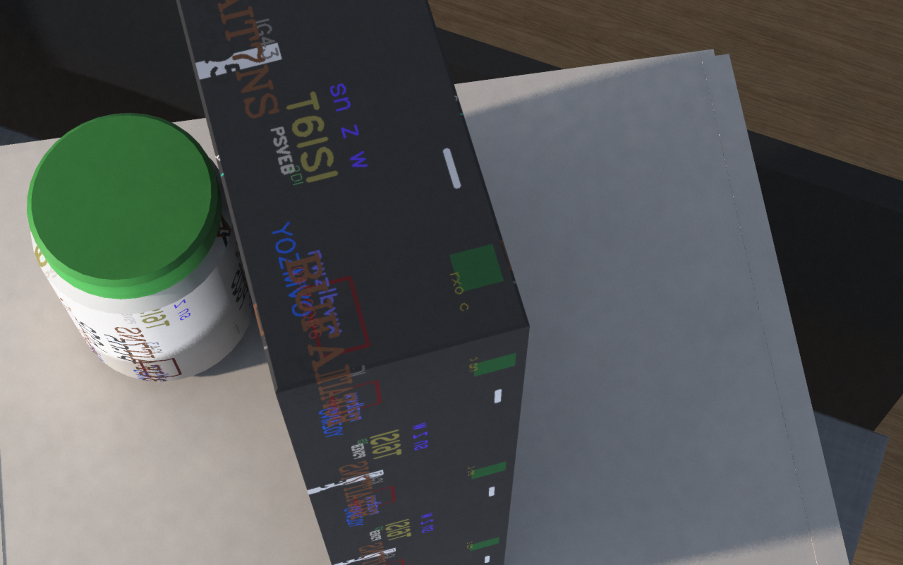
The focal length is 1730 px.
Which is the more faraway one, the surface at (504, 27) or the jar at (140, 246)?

the surface at (504, 27)

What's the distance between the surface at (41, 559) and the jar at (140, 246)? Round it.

6 inches

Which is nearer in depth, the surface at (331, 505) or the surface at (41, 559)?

the surface at (331, 505)

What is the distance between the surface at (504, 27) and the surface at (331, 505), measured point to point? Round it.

73 inches

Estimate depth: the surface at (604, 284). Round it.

27 inches

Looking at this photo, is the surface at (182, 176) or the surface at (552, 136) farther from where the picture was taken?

the surface at (552, 136)

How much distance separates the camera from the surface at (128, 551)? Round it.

25 inches

